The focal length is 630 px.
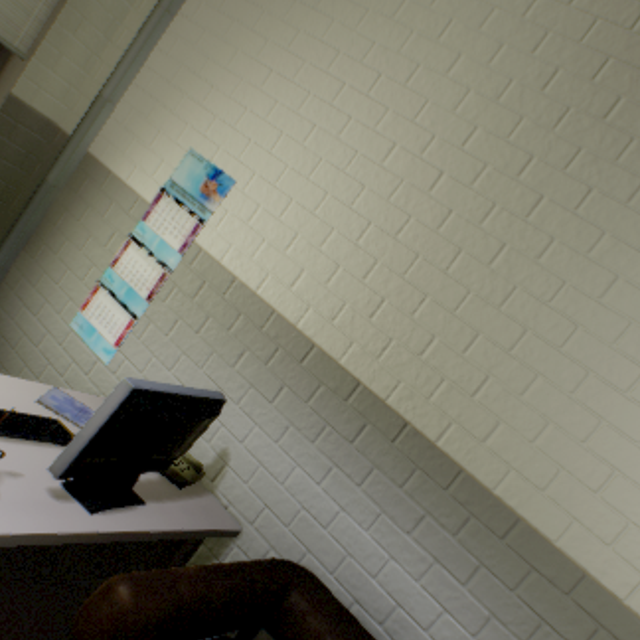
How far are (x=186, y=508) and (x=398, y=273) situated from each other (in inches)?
45.4

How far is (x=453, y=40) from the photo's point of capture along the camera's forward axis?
2565mm

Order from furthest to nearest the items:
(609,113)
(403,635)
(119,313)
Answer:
(119,313)
(609,113)
(403,635)

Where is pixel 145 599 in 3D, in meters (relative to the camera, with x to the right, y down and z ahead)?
(-0.43, 0.69, 1.49)

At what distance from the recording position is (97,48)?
350 centimetres

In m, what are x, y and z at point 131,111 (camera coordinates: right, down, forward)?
(-0.91, -0.98, 3.32)

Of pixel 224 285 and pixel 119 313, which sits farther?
pixel 119 313

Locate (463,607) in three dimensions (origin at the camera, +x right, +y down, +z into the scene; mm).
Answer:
(467, 941, 1921)

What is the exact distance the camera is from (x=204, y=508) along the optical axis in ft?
7.58

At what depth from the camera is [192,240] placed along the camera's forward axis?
2.88 m

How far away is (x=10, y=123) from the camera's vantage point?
3.40 meters

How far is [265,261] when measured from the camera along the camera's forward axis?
8.81 feet

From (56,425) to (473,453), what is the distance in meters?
1.39

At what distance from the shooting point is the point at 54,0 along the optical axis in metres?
3.20

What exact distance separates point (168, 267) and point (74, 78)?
1.28m

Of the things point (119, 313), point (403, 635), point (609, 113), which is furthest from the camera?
point (119, 313)

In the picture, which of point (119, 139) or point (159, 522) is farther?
point (119, 139)

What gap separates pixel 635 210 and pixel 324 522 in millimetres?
1490

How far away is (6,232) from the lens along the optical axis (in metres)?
3.52

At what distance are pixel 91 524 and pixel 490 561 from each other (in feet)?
4.02

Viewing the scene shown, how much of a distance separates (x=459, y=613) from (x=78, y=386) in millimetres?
1997

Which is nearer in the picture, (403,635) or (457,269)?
(403,635)

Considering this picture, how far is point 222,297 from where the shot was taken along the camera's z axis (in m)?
2.74
